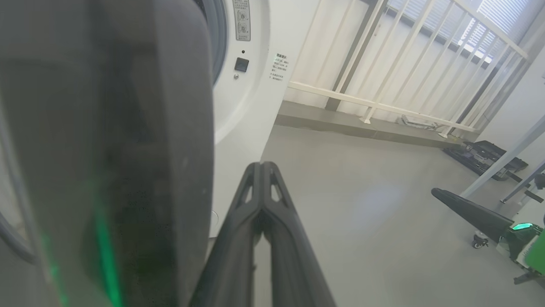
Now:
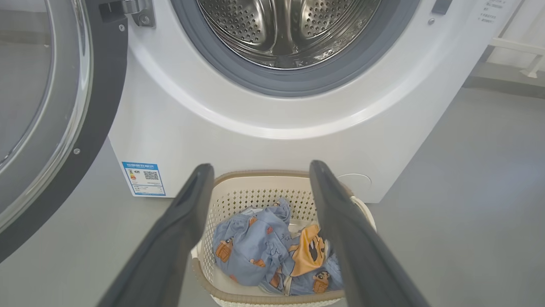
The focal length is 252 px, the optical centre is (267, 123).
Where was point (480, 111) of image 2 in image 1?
[328, 150]
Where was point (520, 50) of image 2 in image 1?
[357, 102]
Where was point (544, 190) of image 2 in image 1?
[369, 211]
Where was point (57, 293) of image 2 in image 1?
out of view
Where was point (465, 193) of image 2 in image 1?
[308, 220]
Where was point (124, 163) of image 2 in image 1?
out of view
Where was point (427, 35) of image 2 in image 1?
[236, 87]
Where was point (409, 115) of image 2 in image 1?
[235, 152]
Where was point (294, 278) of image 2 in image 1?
out of view
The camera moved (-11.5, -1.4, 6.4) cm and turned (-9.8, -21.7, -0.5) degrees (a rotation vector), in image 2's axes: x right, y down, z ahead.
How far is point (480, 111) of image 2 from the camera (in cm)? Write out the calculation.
Same point in image 1: (328, 150)
Lens distortion: too large to triangulate
Depth ≈ 100.9 cm
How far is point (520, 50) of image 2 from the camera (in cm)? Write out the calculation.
Same point in image 1: (357, 102)
Lens distortion: too large to triangulate
Depth ≈ 120.3 cm
